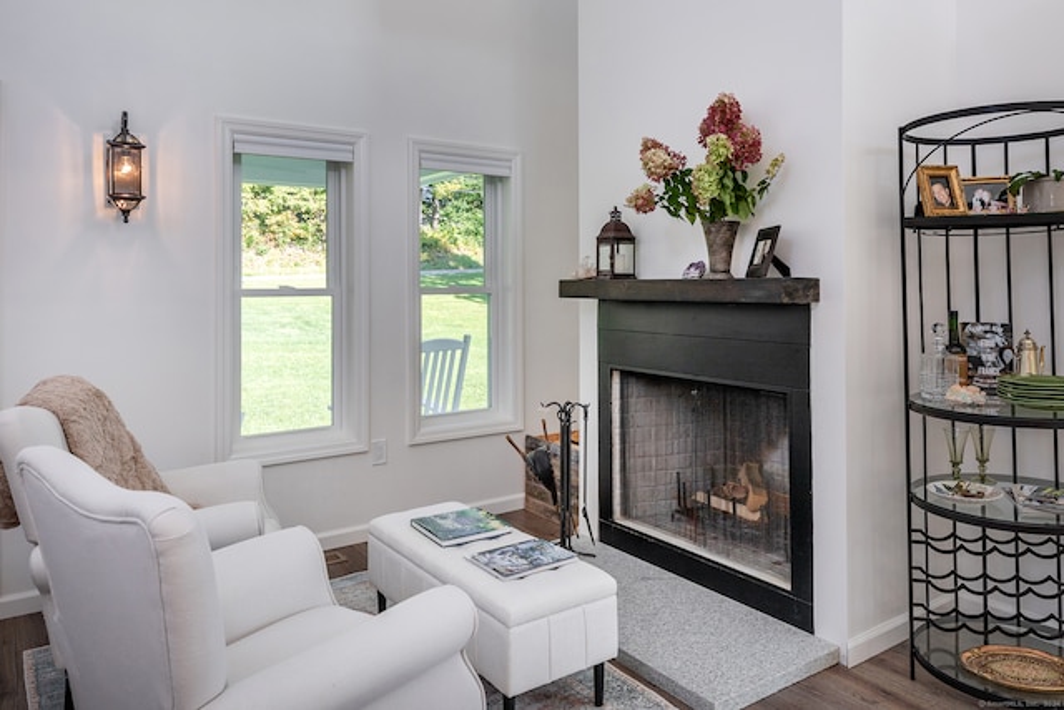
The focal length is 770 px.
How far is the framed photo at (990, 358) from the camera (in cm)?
249.6
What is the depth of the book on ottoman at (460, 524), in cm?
263.7
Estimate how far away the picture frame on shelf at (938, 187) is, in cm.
245.3
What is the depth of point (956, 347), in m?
2.465
